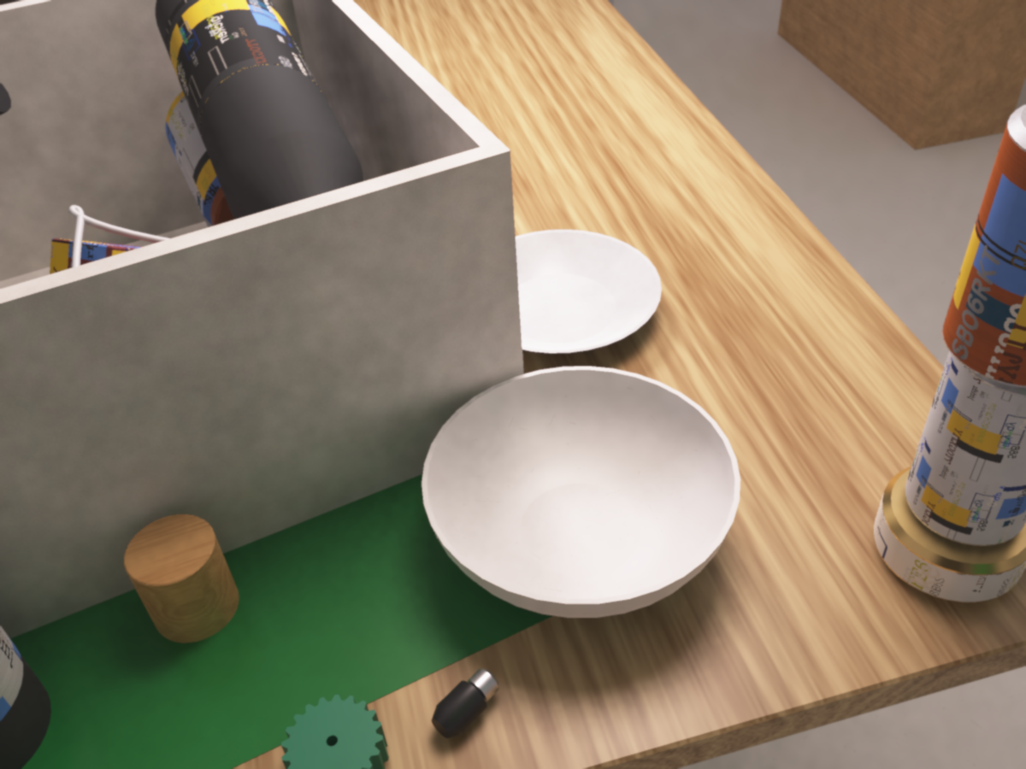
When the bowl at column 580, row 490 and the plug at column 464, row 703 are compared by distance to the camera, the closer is the plug.
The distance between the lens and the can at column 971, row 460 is 51 cm.
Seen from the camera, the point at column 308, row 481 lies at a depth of 61 cm.
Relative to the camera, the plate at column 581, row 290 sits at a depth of 79 cm.
